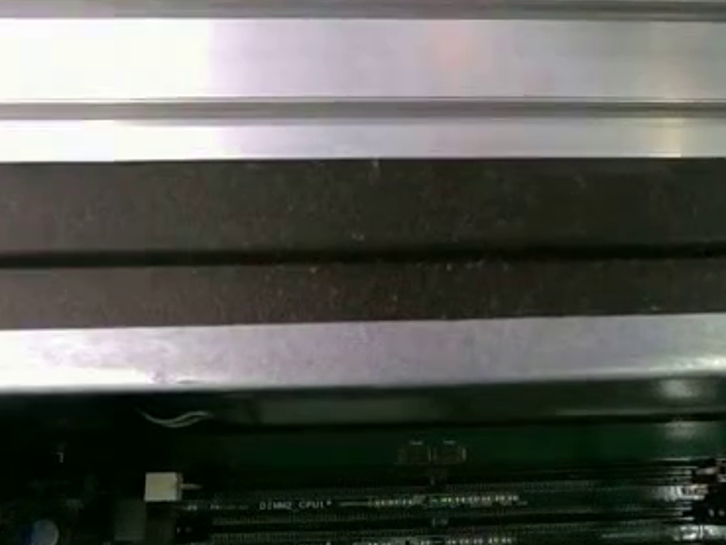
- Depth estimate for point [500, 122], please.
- 25.4 cm
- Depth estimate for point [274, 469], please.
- 20.4 cm
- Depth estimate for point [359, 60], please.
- 26.2 cm
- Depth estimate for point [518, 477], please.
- 19.9 cm
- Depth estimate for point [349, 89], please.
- 26.0 cm
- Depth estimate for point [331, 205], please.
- 6.3 cm
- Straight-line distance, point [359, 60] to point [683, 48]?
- 11.2 cm
